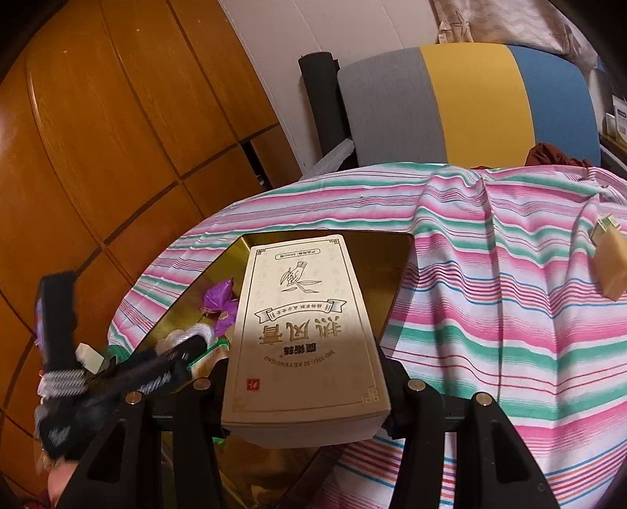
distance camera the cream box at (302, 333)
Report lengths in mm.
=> About 89 mm from the camera.
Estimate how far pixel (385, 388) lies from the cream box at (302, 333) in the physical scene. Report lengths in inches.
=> approx 1.5 in
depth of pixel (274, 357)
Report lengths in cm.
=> Around 8.3 cm.
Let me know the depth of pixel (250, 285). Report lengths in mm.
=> The depth is 112 mm.
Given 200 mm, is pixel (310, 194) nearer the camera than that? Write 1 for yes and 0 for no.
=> 0
